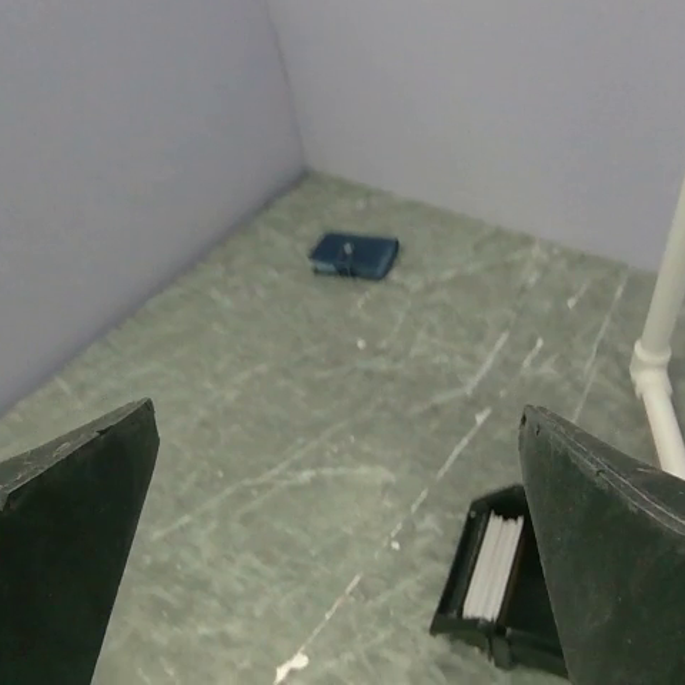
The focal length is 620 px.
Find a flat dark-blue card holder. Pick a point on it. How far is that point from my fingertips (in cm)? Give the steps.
Where the fingertips would meet: pixel (333, 417), depth ≈ 14.9 cm
Flat dark-blue card holder: pixel (354, 256), depth ≈ 82.6 cm
Forward = object depth − fingertip depth = 82.6 − 14.9 = 67.7 cm
Right of the fingertips ≈ 0.1 cm
Down from the fingertips ≈ -13.0 cm
Distance = √(forward² + right² + down²) = √(67.7² + 0.1² + (-13.0)²) = 68.9 cm
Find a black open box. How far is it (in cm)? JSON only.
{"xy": [453, 607], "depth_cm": 48.0}
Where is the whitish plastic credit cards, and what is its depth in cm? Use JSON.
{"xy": [494, 567], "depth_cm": 47.6}
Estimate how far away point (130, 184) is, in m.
0.821
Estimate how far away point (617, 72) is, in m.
0.617
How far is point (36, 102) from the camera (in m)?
0.696
